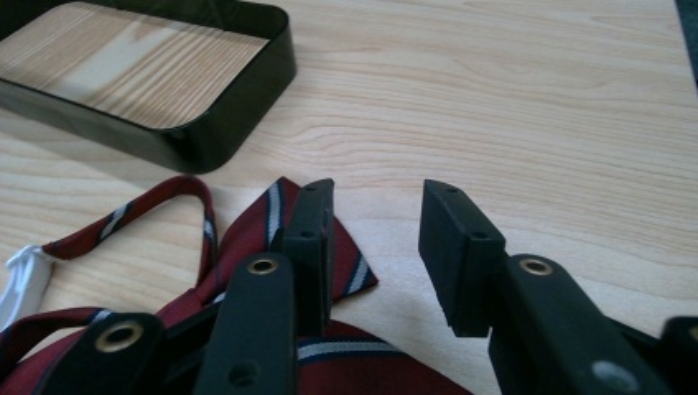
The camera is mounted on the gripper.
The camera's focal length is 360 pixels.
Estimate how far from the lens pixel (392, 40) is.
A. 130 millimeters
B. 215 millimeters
B
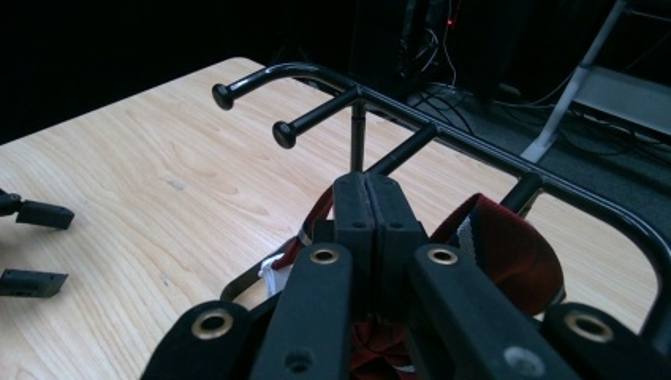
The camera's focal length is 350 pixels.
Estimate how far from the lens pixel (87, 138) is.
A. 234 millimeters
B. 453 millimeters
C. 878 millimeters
B
